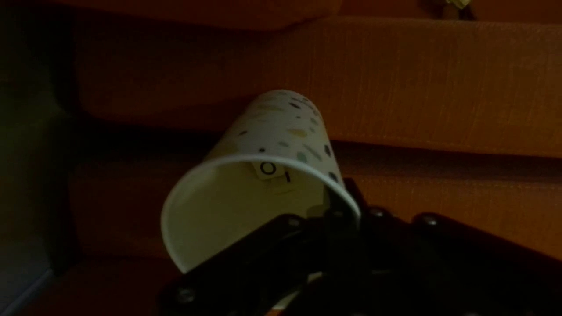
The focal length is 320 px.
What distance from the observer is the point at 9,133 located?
0.798ft

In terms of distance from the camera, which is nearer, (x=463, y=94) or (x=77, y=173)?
(x=463, y=94)

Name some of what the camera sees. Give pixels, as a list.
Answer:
- little lettered tile [268,168]

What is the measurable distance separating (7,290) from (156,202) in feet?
0.428

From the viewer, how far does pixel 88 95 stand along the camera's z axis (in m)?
0.238

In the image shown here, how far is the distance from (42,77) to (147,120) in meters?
0.113

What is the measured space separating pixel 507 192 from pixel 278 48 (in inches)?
7.31

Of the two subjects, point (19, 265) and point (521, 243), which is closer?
point (521, 243)

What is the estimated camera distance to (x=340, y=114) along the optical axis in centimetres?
21.9

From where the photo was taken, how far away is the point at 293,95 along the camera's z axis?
0.207 metres

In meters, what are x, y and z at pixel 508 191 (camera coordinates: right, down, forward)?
(0.156, 0.021, 0.224)

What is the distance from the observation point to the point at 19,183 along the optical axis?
0.253 metres

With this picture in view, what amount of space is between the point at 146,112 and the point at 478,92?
8.92 inches

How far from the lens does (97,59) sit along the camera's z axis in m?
0.227

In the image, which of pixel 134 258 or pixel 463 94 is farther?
pixel 134 258

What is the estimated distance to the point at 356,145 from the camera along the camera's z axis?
0.249 meters

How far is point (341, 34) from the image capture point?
20.8cm

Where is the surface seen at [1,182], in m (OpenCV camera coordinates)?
(-0.208, 0.017, 0.239)
